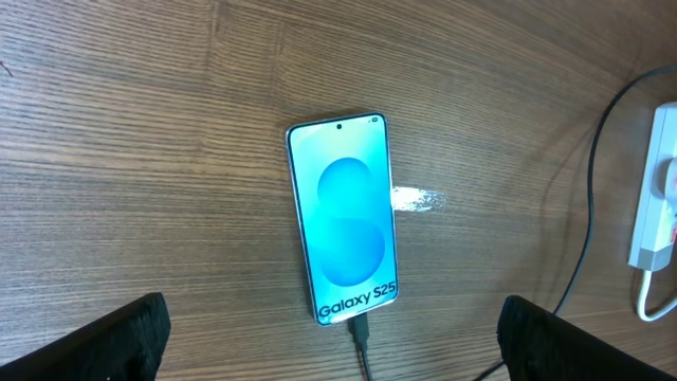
* **the phone longest dimension:** 14.2 centimetres
